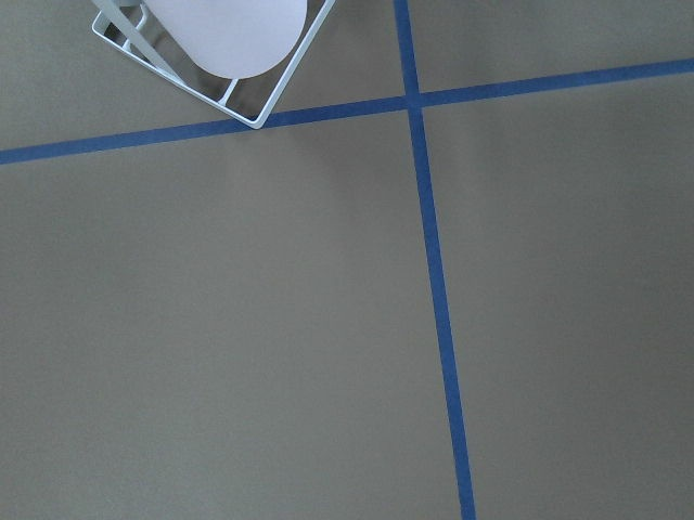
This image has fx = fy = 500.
1. How far back from the lens is pixel (84,341) in millimetres? Format: JSON
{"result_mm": 358}
2. Along the viewing direction, how far away is pixel (583,62) in millimetres? Format: JSON
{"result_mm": 354}
3. Where along the depth axis is pixel (113,111), counting from the camera in millimetres? Format: JSON
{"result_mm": 358}
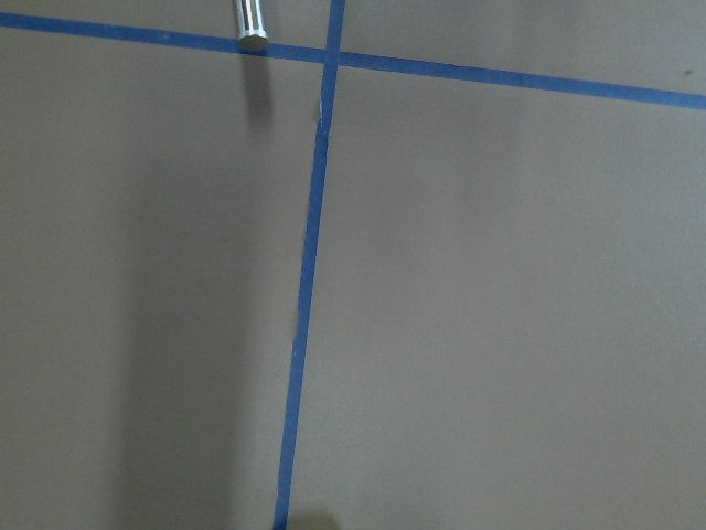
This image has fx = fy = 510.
4. How far back from the lens is pixel (239,84) in millimetres? Format: JSON
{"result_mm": 363}
5. Along the viewing direction, how far away is pixel (580,325) in millimetres? Format: JSON
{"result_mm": 377}
6. Where along the depth axis is pixel (312,91), counting from the camera in millimetres? Format: JSON
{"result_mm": 365}
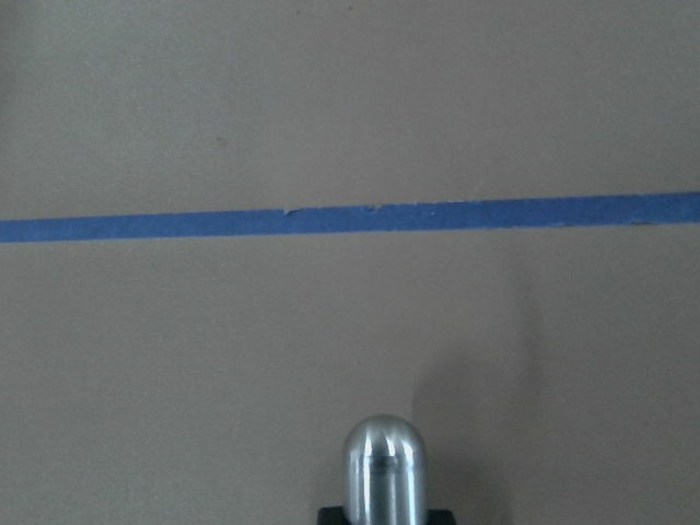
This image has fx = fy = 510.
7. How far back from the lens is pixel (597,18) in millimetres? Format: JSON
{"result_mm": 172}
8. Along the viewing direction, how far away is pixel (118,117) in millimetres? Format: JSON
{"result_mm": 215}
9. Where along the depth axis is pixel (366,265), counting from the camera in millimetres? Format: JSON
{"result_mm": 183}
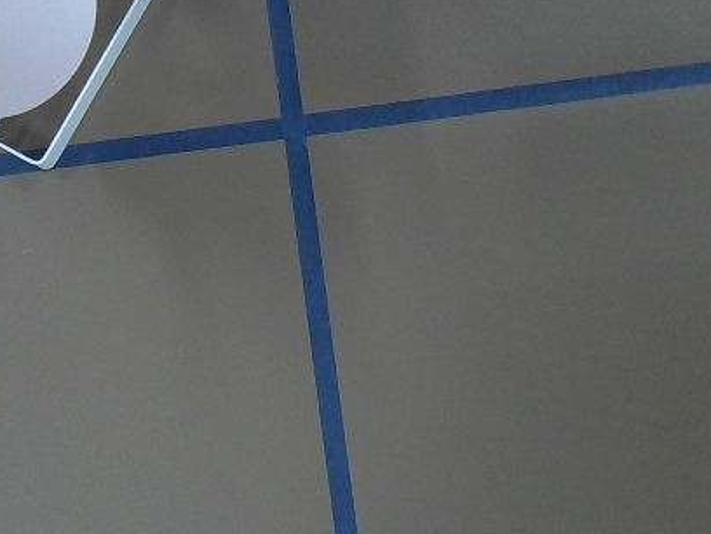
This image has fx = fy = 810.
10. How far back from the lens is pixel (51,133) in millimetres? Format: JSON
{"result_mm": 354}
11. Along the viewing direction, how far away is pixel (300,63) in millimetres? Format: JSON
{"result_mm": 365}
12. Where along the depth axis is pixel (298,292), counting from the camera in millimetres? Format: JSON
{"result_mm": 361}
